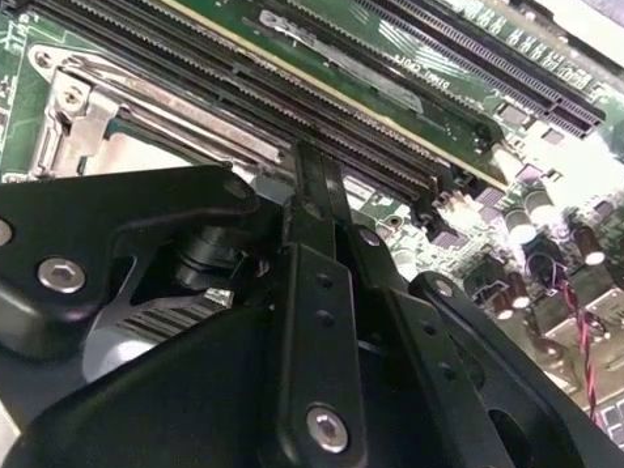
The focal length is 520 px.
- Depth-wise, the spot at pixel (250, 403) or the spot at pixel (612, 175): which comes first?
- The spot at pixel (250, 403).
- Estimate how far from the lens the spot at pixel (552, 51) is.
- Around 14.4 cm.
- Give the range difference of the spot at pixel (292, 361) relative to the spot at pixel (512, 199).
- Around -10.4 cm.
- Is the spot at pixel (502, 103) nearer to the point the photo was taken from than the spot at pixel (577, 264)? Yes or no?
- Yes.
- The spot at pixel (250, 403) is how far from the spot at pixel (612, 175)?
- Around 14.7 cm.
